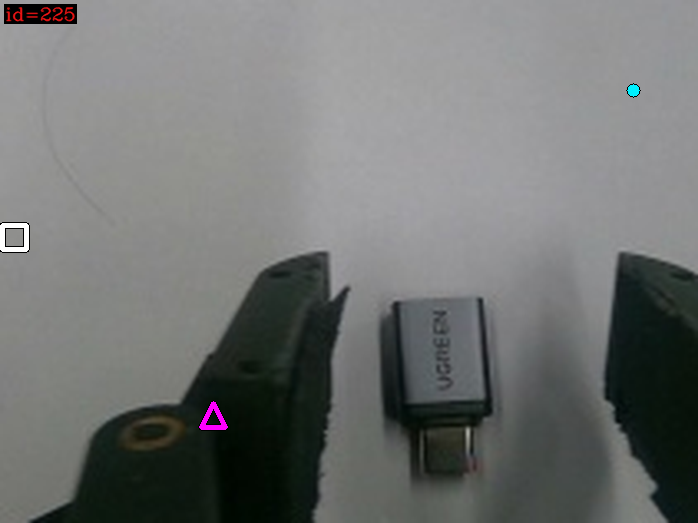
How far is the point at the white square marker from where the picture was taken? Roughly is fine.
Estimated at 0.13 m.

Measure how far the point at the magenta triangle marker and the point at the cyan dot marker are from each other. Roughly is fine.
About 0.10 m, straight-line.

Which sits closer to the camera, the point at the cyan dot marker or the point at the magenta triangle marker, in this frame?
That's the point at the magenta triangle marker.

